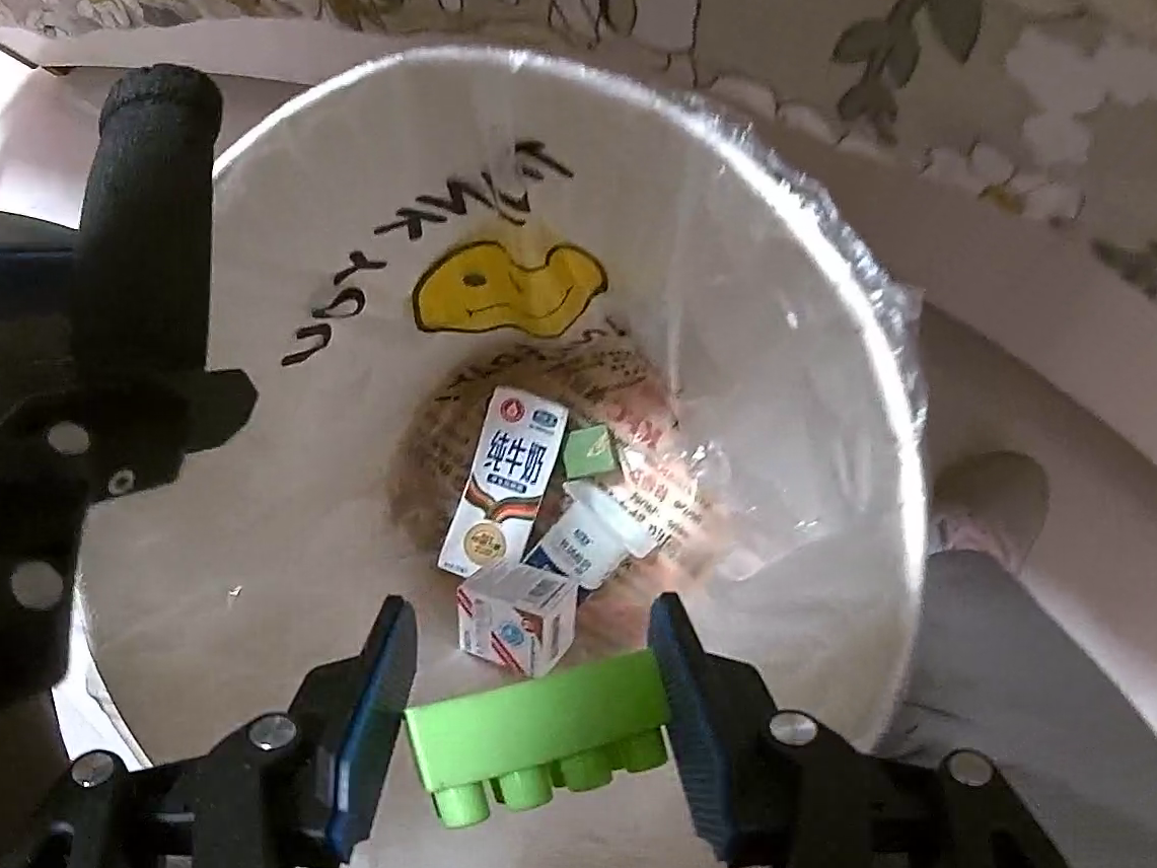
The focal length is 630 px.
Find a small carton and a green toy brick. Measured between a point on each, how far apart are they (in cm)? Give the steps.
Small carton: pixel (522, 626), depth ~ 32.9 cm
Green toy brick: pixel (536, 730), depth ~ 9.2 cm
Difference in the image plane ~ 4.6 cm
Depth difference = 32.9 - 9.2 = 23.7 cm
Distance = sqrt(difference in the image plane**2 + depth difference**2) = sqrt(4.6**2 + 23.7**2) = 24.1 cm
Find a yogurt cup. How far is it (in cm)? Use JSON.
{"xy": [588, 537], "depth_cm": 36.1}
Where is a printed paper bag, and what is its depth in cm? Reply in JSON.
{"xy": [638, 406], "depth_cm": 38.6}
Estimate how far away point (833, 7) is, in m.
0.09
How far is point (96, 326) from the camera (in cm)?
9.8
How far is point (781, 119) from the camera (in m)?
0.14
